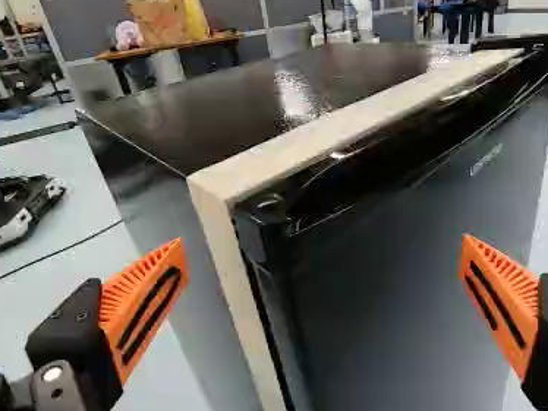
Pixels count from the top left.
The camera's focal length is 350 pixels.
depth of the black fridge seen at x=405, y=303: 278 mm
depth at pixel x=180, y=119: 331 mm
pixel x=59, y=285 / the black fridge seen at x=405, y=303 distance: 1627 mm
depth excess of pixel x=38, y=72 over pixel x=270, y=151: 5038 mm
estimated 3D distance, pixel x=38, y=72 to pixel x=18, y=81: 285 mm
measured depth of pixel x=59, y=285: 1574 mm
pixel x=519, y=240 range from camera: 460 mm
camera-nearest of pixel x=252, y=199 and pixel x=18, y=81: pixel x=252, y=199
